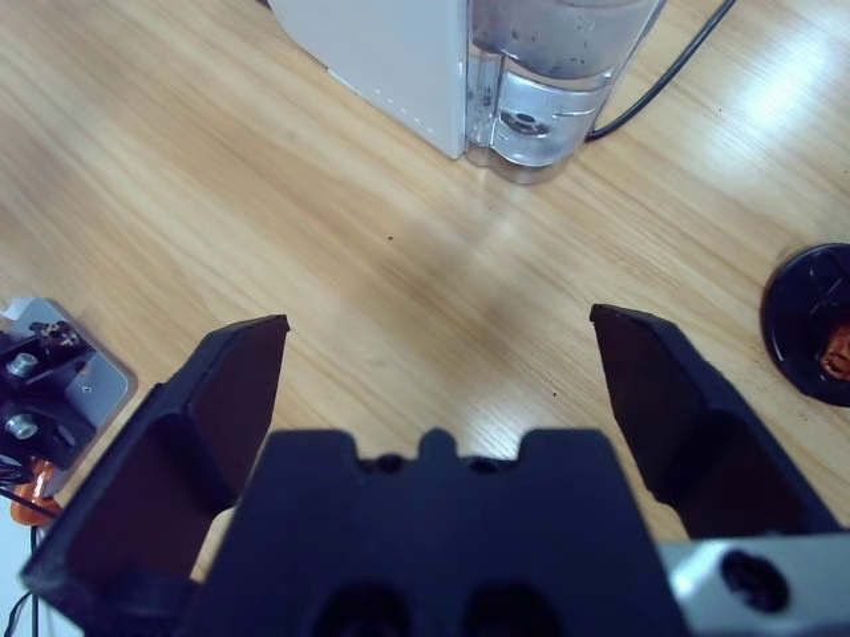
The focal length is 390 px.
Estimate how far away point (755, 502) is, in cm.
6.5
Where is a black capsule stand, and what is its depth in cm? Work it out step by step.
Position in the image: (812, 327)
Edges: (804, 250), (804, 393)
Apparent size = 393 - 250 = 143 px
True size ≈ 9.6 cm
Depth = focal length × true size / apparent size = 390 × 9.6 / 143 = 26.2 cm
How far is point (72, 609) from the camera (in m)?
0.048
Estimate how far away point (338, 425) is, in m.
0.275
